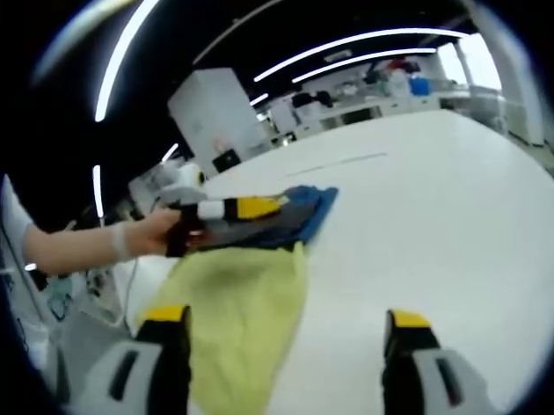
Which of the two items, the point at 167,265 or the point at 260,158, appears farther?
the point at 260,158

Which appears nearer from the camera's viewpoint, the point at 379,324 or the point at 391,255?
the point at 379,324

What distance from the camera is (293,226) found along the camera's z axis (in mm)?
269

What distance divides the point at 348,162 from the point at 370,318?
40.2cm

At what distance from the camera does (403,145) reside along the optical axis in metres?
0.39

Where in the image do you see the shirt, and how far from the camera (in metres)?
[250, 304], 0.194 metres

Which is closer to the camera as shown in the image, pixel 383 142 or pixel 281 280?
pixel 281 280

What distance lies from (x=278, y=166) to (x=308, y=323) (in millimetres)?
647

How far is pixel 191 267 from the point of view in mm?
339

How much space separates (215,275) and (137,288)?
376mm

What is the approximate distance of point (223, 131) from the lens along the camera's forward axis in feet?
8.82

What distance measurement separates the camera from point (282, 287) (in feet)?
0.64

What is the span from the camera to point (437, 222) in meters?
0.16

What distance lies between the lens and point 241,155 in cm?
285.6

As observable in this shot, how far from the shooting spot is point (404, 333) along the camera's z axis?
2.25 inches

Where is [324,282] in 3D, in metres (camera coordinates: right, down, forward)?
(0.052, 0.081, 0.182)

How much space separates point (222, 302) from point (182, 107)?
11.702 ft

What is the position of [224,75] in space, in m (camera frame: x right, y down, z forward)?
(-0.994, -2.515, 2.719)
